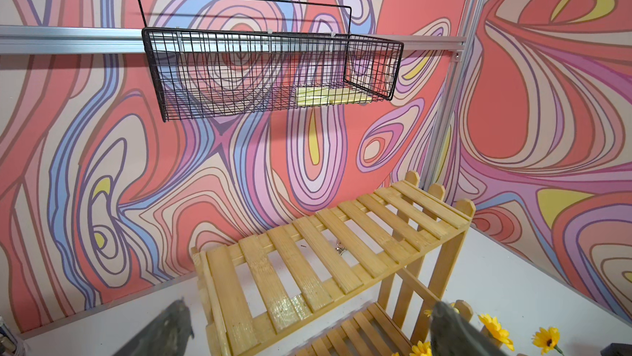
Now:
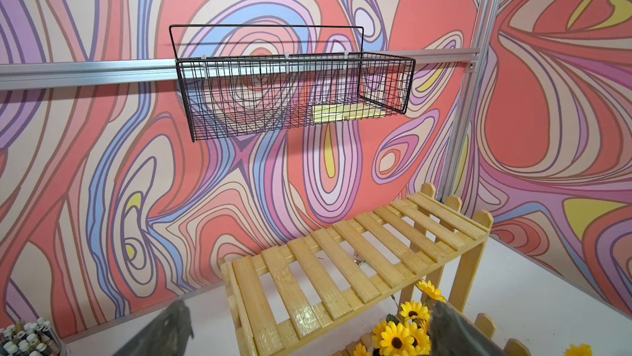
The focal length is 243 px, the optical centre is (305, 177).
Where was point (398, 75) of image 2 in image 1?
[386, 60]
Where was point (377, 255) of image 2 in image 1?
[359, 244]
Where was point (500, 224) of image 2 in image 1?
[477, 213]
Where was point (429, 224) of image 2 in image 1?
[412, 212]
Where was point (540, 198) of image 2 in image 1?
[516, 188]
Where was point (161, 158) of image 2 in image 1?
[132, 140]
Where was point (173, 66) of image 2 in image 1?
[142, 37]
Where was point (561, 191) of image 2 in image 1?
[536, 182]
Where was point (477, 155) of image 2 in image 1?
[458, 145]
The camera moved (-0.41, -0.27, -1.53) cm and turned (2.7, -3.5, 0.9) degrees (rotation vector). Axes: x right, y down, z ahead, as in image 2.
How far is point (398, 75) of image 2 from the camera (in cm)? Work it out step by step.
Match in image 1: (386, 60)
Lens distortion: small, but non-square pixels can throw off triangulation
Depth by eye ≈ 64.1 cm
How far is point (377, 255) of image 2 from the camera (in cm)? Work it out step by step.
Match in image 1: (359, 244)
Lens distortion: small
Without the rotation = (359, 244) rotated by (-2.7, 3.5, -0.9) degrees = (377, 257)
Disparity in y = 257 − 255 = 2 px, too small to triangulate
Depth by eye ≈ 25.4 cm
